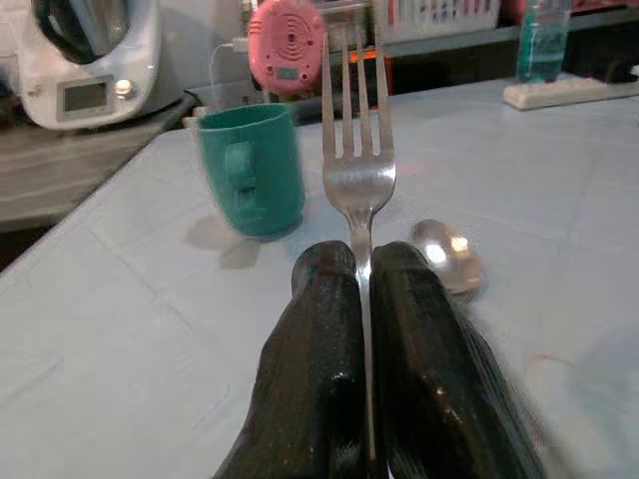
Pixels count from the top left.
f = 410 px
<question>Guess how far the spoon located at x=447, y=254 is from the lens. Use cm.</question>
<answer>24.2</answer>
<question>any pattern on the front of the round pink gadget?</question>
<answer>Yes, it has a circular pattern of small holes or slots, like a speaker grille.</answer>
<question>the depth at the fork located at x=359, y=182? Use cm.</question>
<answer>12.6</answer>
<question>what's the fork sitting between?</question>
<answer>It's between the two black gripper fingers.</answer>
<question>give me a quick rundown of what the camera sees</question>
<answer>A black two-fingered gripper is reaching over a light-coloured tabletop with cutlery and a mug on it. Behind that are a white device with a small display, a round pink gadget, a basket and a clear bottle. The background is a bit blurry.</answer>
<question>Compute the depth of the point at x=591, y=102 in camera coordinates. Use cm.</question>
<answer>55.6</answer>
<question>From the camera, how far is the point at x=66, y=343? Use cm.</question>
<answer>25.1</answer>
